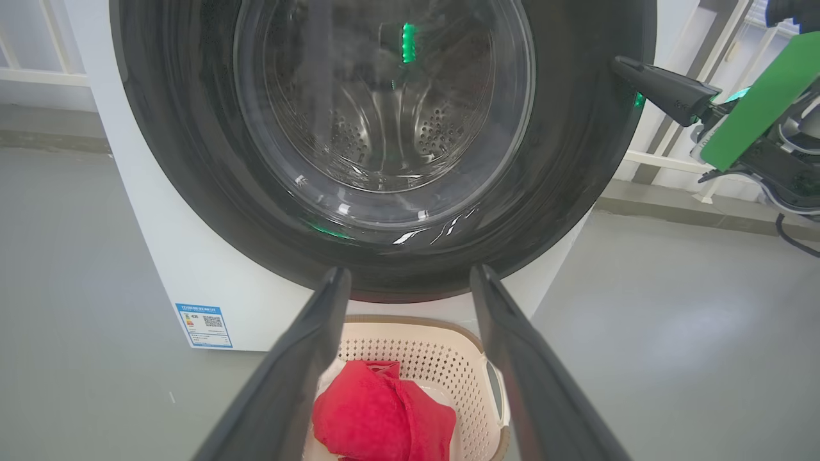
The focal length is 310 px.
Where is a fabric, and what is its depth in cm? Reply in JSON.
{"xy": [380, 421], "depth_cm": 42.2}
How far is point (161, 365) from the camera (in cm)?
55.0
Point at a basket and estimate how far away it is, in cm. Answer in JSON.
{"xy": [437, 349], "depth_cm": 55.9}
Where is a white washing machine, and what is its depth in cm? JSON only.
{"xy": [385, 138], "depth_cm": 40.3}
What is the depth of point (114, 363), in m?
0.537
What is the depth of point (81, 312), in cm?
60.7
